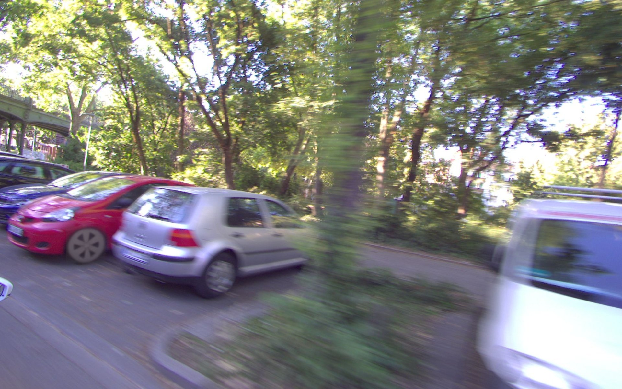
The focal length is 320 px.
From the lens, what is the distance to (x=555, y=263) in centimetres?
326

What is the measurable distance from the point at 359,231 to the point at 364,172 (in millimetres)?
596

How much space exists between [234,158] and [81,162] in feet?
51.9

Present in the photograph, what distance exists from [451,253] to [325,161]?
817cm

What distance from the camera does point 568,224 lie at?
276 centimetres

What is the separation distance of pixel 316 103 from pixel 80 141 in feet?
102

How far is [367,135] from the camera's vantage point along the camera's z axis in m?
2.75

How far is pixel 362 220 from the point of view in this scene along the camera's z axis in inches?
92.4

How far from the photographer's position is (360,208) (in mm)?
2831

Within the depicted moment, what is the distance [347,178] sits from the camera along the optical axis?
2.73 meters

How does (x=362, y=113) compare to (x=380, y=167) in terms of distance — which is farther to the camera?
(x=380, y=167)

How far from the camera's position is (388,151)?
35.8ft

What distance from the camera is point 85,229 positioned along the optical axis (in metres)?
5.14

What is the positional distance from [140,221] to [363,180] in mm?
3051

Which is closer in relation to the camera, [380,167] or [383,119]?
[383,119]

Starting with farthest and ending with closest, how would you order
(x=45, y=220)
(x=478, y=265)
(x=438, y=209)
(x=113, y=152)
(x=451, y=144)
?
(x=113, y=152) → (x=451, y=144) → (x=438, y=209) → (x=478, y=265) → (x=45, y=220)

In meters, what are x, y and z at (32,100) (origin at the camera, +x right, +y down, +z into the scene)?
(-25.10, -8.90, 28.71)

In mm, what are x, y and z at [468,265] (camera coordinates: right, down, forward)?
(4347, 1669, 8880)

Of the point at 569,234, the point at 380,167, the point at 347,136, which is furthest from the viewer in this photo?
the point at 380,167

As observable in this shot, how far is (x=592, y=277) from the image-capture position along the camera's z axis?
3226 mm

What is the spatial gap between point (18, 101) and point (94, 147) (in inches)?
731

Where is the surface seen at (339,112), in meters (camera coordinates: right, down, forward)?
(0.23, -0.75, 2.76)

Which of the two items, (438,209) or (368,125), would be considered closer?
(368,125)
